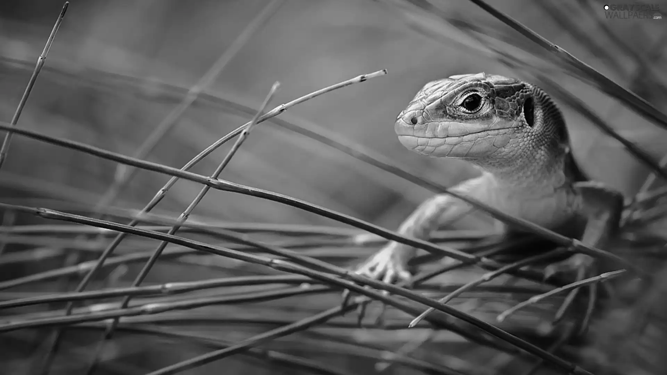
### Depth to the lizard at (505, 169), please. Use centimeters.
5.9

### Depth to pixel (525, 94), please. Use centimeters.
5.7

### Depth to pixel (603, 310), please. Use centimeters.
5.4

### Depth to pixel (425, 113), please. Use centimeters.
5.3

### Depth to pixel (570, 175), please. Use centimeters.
6.3

